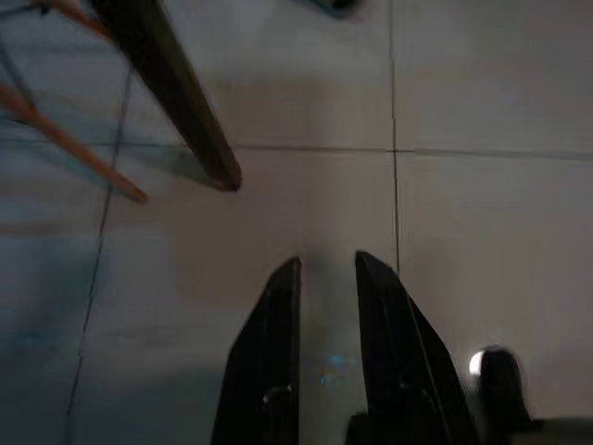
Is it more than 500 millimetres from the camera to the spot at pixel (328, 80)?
Yes

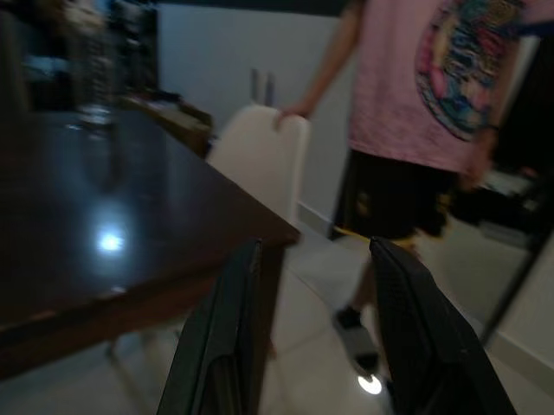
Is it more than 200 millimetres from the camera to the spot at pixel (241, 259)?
No

